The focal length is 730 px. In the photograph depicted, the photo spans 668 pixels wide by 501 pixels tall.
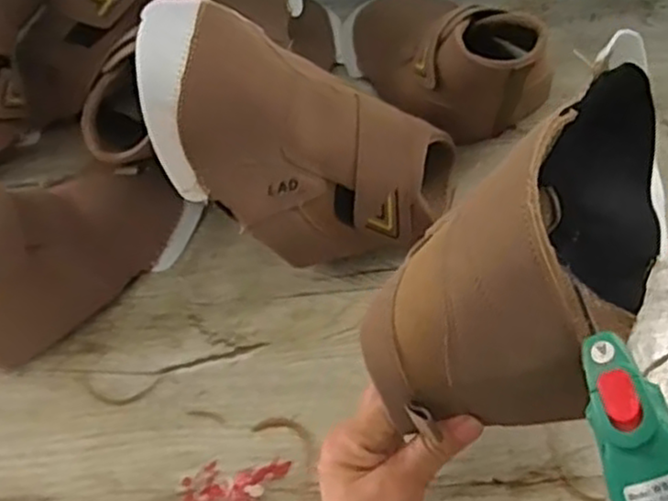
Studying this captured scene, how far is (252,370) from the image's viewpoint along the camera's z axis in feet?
1.879

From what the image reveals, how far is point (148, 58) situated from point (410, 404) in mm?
270

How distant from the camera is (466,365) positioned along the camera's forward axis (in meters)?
0.342

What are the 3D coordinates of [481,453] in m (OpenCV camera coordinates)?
(0.102, 0.140, 0.502)

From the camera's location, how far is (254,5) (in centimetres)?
67.4

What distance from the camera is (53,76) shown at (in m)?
0.789

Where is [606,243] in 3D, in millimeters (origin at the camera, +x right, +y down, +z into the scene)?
(173, -4, 447)

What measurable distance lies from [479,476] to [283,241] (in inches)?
8.74

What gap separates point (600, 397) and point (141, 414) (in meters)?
0.372

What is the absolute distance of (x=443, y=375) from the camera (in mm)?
350

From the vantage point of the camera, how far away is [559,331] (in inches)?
12.72

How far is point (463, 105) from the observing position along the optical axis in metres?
0.622

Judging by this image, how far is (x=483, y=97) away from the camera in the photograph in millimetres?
610

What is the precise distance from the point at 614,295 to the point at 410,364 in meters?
0.168

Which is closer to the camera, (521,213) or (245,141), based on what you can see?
(521,213)

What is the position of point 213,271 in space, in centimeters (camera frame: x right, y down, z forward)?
(-10.0, 1.7, 64.0)

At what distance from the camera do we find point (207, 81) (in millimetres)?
514

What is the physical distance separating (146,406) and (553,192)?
1.101 ft

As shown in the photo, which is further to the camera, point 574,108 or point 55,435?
point 55,435

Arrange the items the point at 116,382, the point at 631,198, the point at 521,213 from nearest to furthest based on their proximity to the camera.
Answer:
the point at 521,213, the point at 631,198, the point at 116,382

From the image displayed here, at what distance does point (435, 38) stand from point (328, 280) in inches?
9.16

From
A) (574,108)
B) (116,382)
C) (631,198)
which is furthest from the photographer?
(116,382)

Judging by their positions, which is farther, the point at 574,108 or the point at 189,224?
the point at 189,224
